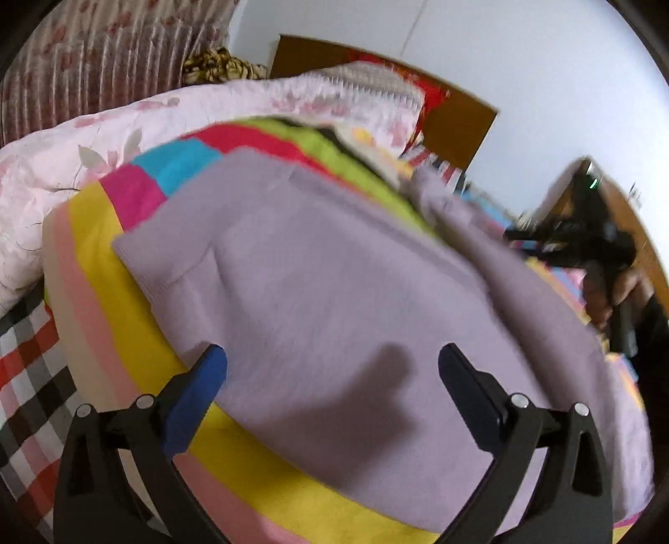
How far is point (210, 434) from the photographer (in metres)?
0.090

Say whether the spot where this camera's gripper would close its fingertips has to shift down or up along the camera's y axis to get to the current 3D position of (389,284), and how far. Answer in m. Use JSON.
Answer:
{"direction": "up", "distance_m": 0.029}

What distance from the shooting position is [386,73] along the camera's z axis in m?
0.947

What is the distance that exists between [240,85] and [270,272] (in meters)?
1.088

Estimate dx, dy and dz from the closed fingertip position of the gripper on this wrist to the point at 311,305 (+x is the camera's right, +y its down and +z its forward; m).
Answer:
(-0.011, -0.020, 0.000)

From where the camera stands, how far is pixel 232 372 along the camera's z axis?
0.107 meters

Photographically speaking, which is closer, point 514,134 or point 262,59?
point 514,134

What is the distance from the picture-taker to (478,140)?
1150mm

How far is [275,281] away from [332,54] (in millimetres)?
1716

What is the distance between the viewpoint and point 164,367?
0.332ft

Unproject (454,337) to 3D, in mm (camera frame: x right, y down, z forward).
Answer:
(71, 36, 137)

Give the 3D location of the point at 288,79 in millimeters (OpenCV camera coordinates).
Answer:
(-229, -981, 1005)

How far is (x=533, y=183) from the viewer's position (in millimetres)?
1120

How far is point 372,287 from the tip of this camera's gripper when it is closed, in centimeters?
3.9

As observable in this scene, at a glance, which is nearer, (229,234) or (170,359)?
(170,359)

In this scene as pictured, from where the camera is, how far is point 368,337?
12.7 cm

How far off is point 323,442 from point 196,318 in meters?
0.083

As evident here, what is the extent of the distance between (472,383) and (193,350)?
0.391 ft

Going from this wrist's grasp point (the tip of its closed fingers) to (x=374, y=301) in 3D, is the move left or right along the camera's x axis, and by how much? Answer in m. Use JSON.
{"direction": "right", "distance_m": 0.022}

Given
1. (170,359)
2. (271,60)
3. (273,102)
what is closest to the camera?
(170,359)

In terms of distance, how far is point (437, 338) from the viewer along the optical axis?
134 mm

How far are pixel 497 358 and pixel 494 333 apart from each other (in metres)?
0.020

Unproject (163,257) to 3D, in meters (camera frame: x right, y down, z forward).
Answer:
(-0.100, -0.011, 0.128)

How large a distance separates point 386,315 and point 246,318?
0.072 m

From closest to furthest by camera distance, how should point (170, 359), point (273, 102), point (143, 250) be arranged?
point (170, 359)
point (143, 250)
point (273, 102)

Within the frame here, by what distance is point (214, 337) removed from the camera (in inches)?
4.40

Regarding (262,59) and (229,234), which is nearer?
(229,234)
